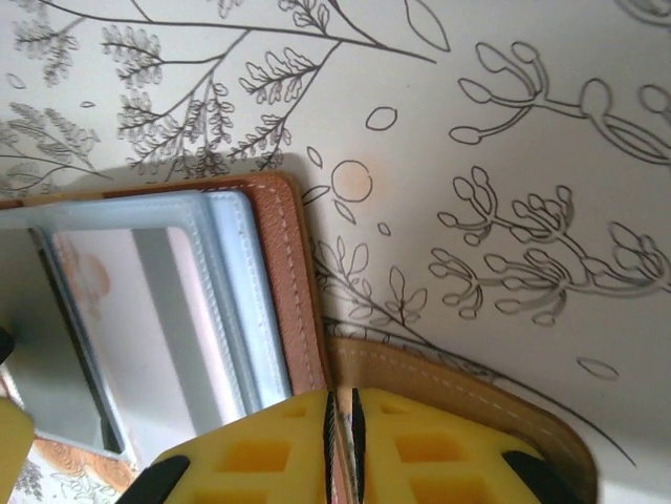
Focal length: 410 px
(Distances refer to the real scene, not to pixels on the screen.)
Between the spot at pixel (598, 100) and the spot at pixel (58, 36), the distance is 124 mm.
The distance of the spot at pixel (594, 457) from the spot at pixel (296, 118) is about 92 mm.
Looking at the spot at pixel (436, 111) and the spot at pixel (58, 36), the camera sits closer to the spot at pixel (436, 111).
From the lens, the spot at pixel (594, 457) is about 82 mm away.
The camera is separated from the spot at pixel (587, 109) by 63 mm.
Looking through the camera, the spot at pixel (319, 200) is about 89 mm away.
Looking through the camera, the spot at pixel (598, 100) is about 62 mm away.
In camera coordinates, the spot at pixel (296, 118) has a depth of 84 mm.
